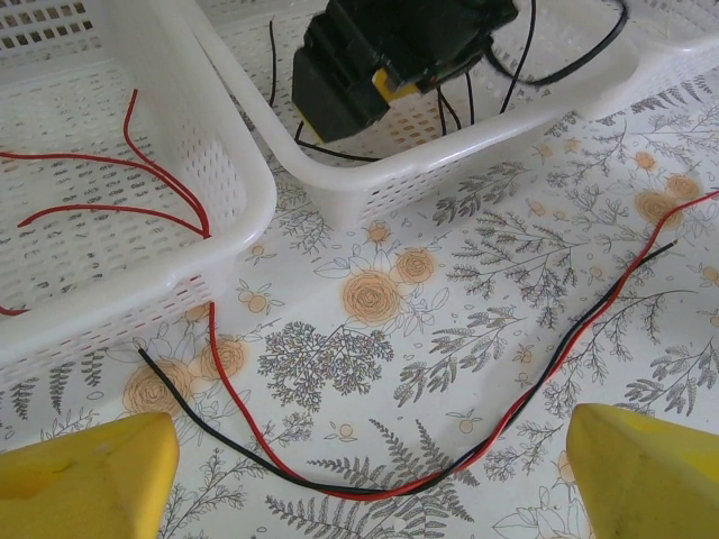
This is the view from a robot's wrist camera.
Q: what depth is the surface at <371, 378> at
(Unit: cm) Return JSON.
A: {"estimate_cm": 28}
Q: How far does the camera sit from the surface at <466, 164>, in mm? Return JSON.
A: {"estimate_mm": 318}
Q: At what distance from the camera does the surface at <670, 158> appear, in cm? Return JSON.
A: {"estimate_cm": 40}
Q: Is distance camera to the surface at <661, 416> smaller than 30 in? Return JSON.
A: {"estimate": true}
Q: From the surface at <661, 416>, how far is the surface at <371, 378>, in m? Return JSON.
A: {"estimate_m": 0.19}
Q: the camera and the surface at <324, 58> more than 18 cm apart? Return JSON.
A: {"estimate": true}
